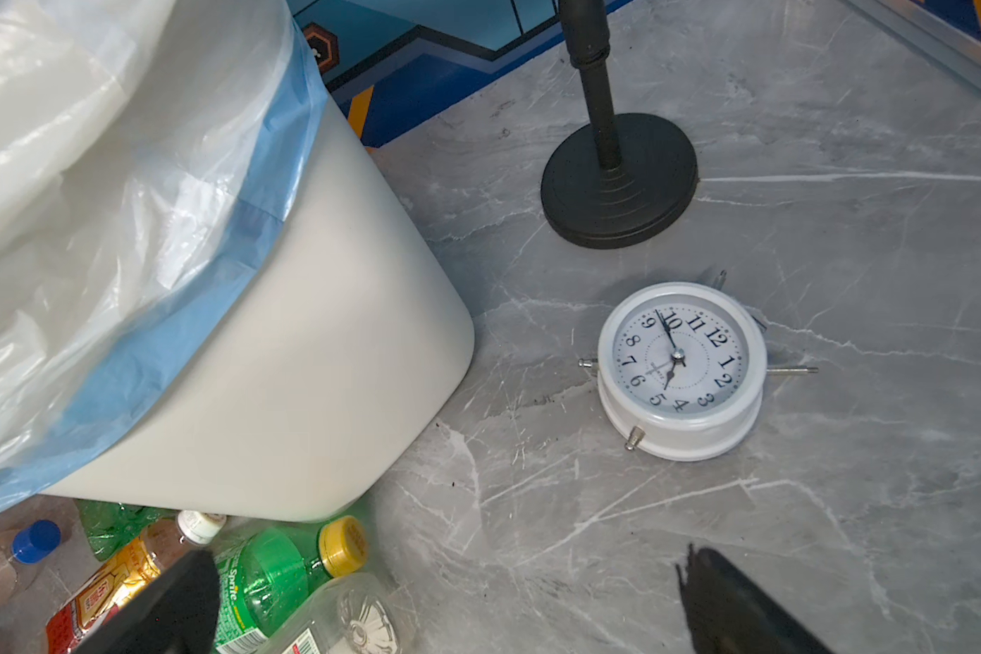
> Taking the yellow cap seen at column 345, row 548 as reference, does the white alarm clock lie to the right or left of it in the picture?
Right
> Camera directions only: what left/right, up/down and forward/back move takes the green bottle seen at column 275, row 569 to the white alarm clock seen at column 683, row 345? (Unit: metres)
Right 0.235 meters; up 0.131 meters; back 0.031 meters
> Is the yellow cap seen at column 345, row 548 down or up from the white alarm clock, going by the image?
Down
